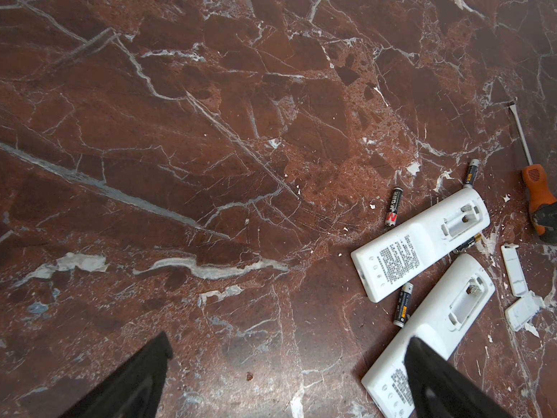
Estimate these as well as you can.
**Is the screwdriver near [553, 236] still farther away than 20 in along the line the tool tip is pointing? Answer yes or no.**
no

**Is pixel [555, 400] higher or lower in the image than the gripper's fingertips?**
lower

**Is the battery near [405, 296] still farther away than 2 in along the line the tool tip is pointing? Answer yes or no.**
yes

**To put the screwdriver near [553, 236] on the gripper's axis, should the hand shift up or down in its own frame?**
down

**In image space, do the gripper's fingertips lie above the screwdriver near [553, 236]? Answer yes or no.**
no

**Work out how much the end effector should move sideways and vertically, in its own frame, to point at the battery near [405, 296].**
right: 4.9 in, down: 3.7 in

